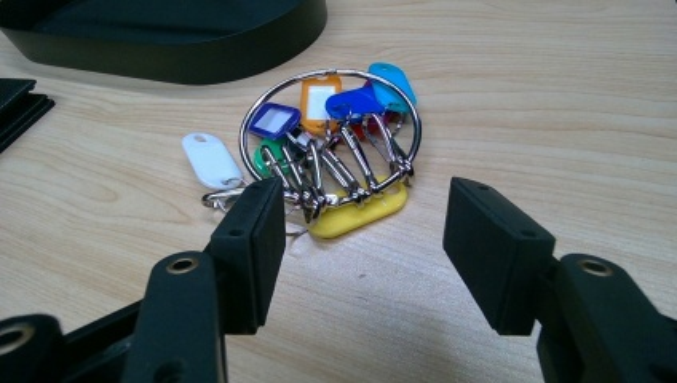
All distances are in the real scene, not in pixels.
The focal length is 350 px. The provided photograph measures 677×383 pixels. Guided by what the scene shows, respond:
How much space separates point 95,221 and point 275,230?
0.433 feet

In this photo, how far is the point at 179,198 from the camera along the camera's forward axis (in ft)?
0.568

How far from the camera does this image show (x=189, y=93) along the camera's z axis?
23.0cm

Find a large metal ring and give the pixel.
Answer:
[332, 133]

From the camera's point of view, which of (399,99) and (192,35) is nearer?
(399,99)

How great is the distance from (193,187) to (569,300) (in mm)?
165

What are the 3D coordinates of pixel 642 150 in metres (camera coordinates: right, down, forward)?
(0.140, -0.019, 0.158)

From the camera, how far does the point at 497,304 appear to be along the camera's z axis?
7.5 centimetres

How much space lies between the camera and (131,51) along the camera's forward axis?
0.229 metres

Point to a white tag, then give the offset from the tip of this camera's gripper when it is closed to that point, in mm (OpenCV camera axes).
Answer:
(211, 160), offset (-72, -22, 62)

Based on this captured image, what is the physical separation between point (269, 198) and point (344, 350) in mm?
65

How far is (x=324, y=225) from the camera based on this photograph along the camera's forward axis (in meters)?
0.147

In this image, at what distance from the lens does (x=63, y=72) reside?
26.9cm

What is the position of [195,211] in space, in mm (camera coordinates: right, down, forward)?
(-69, 10, 167)

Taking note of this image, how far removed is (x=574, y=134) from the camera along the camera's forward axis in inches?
6.63

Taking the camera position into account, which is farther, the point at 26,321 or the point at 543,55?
the point at 543,55

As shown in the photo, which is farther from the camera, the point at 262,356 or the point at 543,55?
the point at 543,55

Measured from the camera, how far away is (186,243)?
156 millimetres

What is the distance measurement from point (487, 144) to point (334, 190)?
80mm
